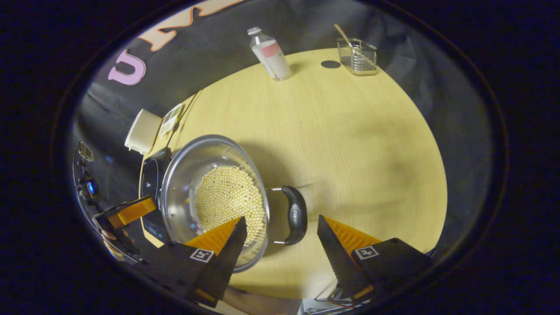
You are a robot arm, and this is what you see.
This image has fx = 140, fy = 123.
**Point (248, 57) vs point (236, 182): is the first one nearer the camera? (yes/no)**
No

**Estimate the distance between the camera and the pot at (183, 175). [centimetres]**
26.8

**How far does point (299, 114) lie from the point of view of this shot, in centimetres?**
26.2

